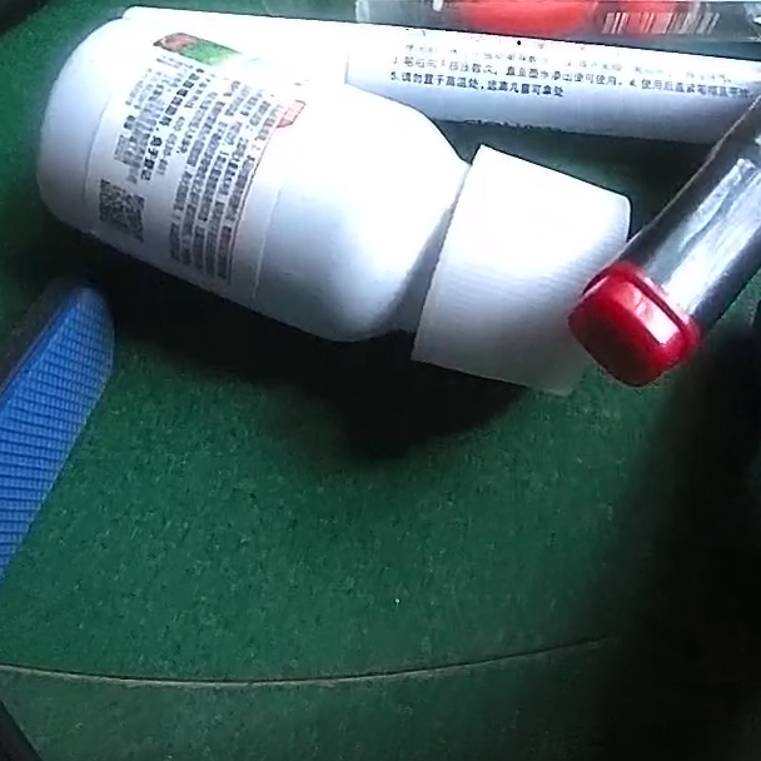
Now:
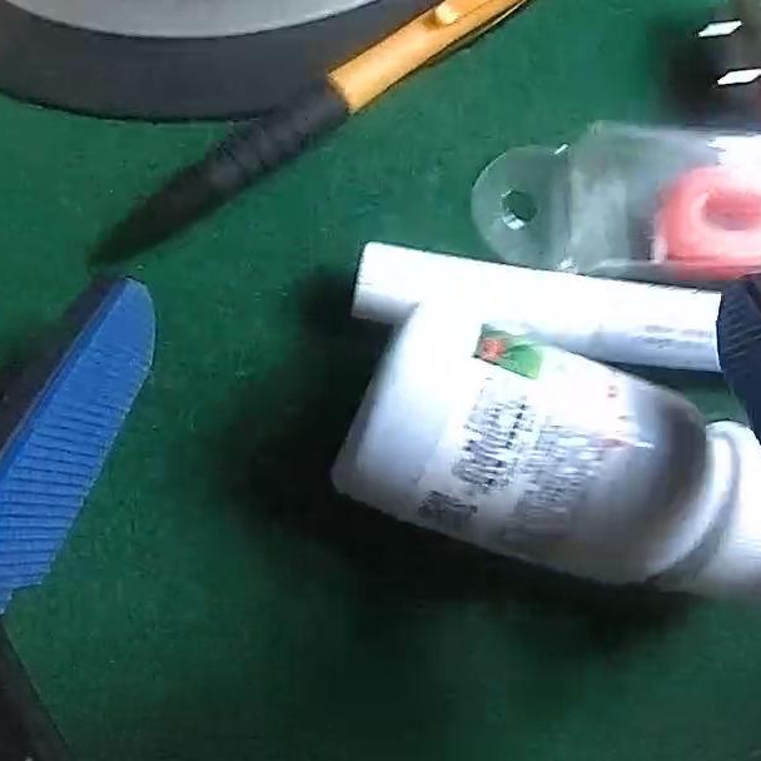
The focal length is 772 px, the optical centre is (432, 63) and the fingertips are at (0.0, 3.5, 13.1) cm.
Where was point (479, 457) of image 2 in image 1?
[137, 134]
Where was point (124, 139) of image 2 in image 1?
out of view
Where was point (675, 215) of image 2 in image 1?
out of view
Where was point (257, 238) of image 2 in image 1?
[62, 28]
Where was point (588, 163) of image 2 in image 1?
out of view
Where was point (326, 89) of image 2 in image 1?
out of view
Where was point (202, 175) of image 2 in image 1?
out of view
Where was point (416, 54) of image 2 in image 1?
out of view
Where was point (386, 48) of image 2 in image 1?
out of view
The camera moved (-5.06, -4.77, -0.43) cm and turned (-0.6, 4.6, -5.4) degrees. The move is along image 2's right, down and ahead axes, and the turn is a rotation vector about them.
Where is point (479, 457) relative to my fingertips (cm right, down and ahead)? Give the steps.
In image 1: (137, 134)
Lens distortion: noticeable, but triangulation still works here
Without the rotation = (137, 134) rotated by (0.6, -4.6, 5.4) degrees = (59, 96)
Disparity in x = 59 − 479 = -420 px
Pixels from centre = 59 − 432 = -373 px
Depth = (focal length × move right − pixels from centre × move ahead) / disparity = (772 × (-5.06) − (-373) × (-0.43)) / (-420) = (-3906.32 − 160.39) / (-420) = -4066.71 / (-420) = 9.7 cm
Right of the camera ≈ 0.6 cm
Down from the camera ≈ 5.5 cm
From the fingertips = (right, down, depth) − fingertips = (0.6, 5.5, 9.7) − (0.0, 3.5, 13.1) = (0.6, 2.0, -3.4) cm
Would closing now pinch that exact spot? maybe
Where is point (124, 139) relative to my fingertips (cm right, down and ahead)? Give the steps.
In image 1: out of view, so can't triangulate
Estimated depth ≈ 14.7 cm
Right of the camera ≈ -6.2 cm
Down from the camera ≈ 1.5 cm
From the fingertips = (right, down, depth) − fingertips = (-6.2, 1.5, 14.7) − (0.0, 3.5, 13.1) = (-6.2, -2.0, 1.6) cm
Would closing now pinch that exact spot? no
